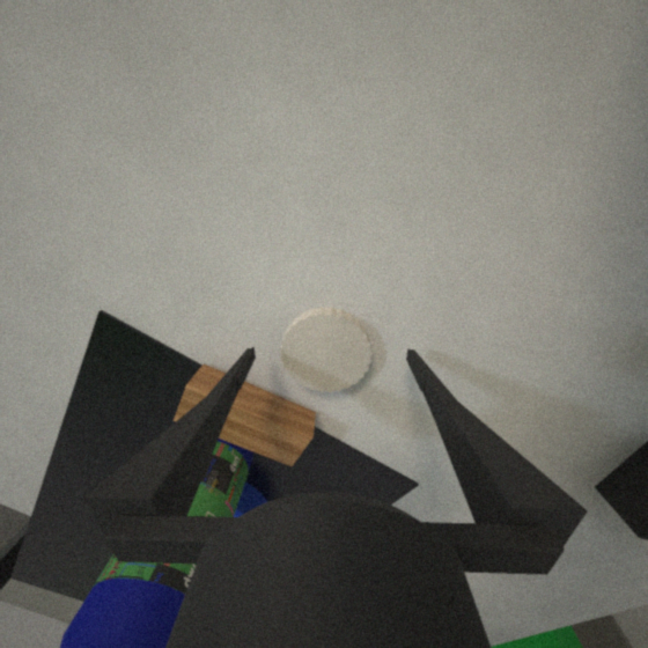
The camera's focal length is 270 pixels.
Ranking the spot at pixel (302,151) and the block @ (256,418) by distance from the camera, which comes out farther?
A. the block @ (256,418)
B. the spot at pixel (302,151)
A
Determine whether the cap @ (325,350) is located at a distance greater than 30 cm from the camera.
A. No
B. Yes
A
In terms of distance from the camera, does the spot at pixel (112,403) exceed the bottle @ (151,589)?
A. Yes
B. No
A
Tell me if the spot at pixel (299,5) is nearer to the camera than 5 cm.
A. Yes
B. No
B
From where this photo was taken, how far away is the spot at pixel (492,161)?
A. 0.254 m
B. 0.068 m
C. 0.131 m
C
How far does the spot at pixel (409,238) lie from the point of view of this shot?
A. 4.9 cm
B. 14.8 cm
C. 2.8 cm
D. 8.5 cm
B
